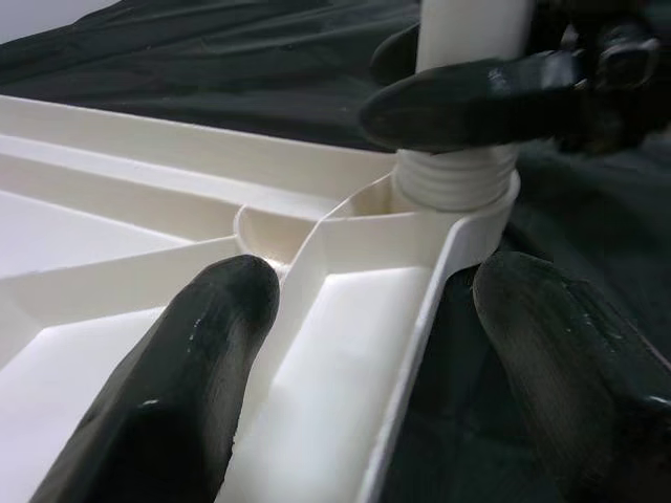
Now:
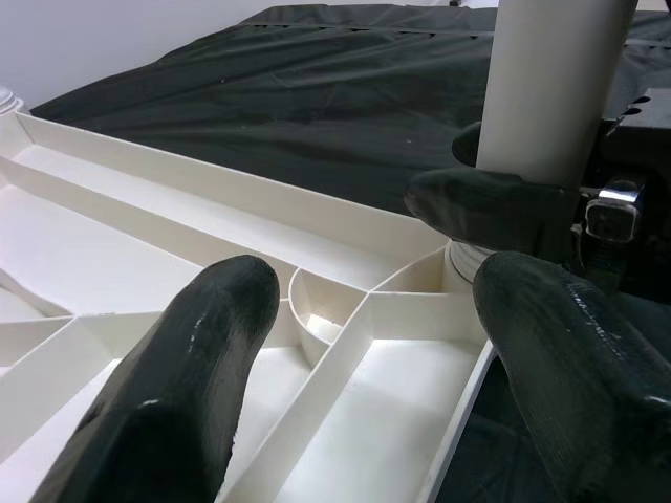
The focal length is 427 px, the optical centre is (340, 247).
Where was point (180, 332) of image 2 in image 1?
on the gripper
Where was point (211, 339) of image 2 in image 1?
on the gripper
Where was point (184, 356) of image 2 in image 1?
on the gripper
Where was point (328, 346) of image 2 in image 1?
hidden
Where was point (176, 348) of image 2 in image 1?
on the gripper
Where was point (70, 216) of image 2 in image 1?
out of view
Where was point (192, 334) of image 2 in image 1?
on the gripper
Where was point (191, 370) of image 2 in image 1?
on the gripper
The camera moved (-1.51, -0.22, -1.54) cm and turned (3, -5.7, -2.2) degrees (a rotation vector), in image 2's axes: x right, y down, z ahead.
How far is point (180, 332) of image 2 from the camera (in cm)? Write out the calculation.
Match in image 1: it moves with the camera, so can't triangulate
Depth ≈ 6.4 cm
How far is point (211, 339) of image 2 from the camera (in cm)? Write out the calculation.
Match in image 1: it moves with the camera, so can't triangulate
Depth ≈ 6.5 cm
